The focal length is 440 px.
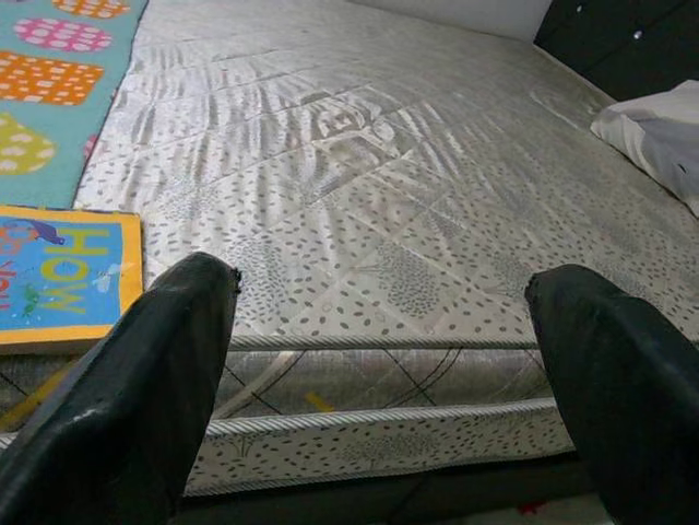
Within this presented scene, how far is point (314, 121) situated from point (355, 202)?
0.210 meters

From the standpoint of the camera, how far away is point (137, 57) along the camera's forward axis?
700 mm

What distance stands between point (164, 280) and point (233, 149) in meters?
0.517

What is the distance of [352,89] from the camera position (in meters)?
0.825

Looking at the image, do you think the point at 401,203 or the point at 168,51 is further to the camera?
the point at 168,51

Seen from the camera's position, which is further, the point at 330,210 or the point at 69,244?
the point at 330,210

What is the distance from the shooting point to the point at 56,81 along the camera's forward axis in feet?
1.911

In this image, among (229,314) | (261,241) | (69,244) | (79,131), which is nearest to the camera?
(229,314)

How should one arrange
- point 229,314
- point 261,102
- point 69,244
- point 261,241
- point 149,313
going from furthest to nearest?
1. point 261,102
2. point 261,241
3. point 69,244
4. point 229,314
5. point 149,313

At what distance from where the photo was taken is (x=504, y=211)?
2.022 feet

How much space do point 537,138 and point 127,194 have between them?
2.515 feet

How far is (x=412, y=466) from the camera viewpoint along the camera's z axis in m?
0.497

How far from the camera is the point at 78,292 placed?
1.107ft

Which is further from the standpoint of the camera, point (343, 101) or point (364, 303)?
point (343, 101)

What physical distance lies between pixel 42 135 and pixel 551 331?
0.570 meters

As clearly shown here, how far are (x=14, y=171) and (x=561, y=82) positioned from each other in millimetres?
1360

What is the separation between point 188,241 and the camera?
42.1cm

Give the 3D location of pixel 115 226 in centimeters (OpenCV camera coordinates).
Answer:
(-21.5, -2.8, 40.3)

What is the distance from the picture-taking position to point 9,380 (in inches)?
11.95

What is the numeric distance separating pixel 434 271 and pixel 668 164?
2.191 feet

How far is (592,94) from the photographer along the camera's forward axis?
1.285m

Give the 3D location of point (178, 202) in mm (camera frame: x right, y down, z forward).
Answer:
(-179, -57, 460)

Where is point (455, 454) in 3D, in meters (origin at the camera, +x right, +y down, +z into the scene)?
(0.118, 0.221, 0.496)
